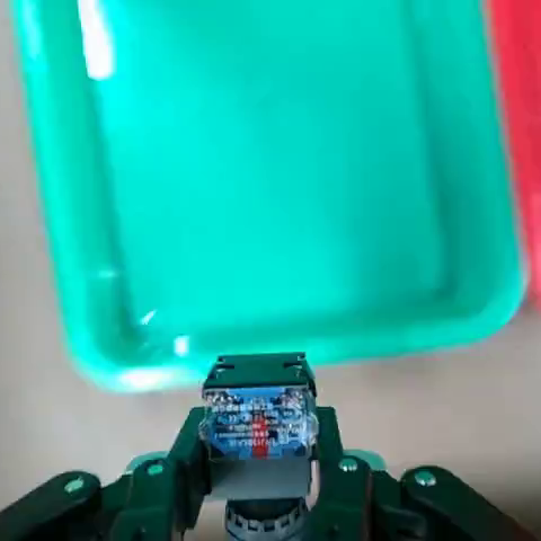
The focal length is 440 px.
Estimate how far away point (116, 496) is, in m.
0.104
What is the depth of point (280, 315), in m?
0.274
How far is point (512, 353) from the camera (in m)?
0.264
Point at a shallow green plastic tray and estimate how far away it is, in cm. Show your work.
Position in the image: (274, 175)
Endpoints: (44, 200), (500, 135)
Size in pixels = √((500 - 44)² + (200 - 135)²) = 461 px
Physical size ≈ 26.5 cm
Distance from the camera = focal length × physical size / size in pixels = 440 × 26.5 / 461 = 25.3 cm
